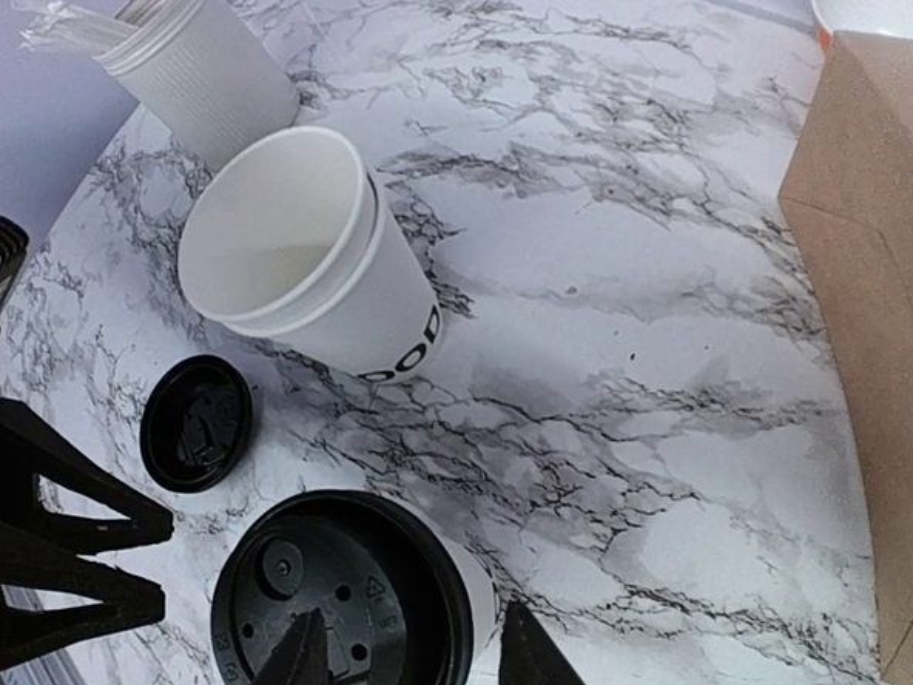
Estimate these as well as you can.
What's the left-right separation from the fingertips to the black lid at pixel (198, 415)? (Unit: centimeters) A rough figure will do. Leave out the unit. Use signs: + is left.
14
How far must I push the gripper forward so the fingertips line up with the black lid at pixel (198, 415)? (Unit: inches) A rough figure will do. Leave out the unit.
9
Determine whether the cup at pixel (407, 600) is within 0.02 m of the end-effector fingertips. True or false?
false
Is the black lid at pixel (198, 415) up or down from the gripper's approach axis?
down
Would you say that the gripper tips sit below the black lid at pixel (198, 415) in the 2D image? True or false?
true
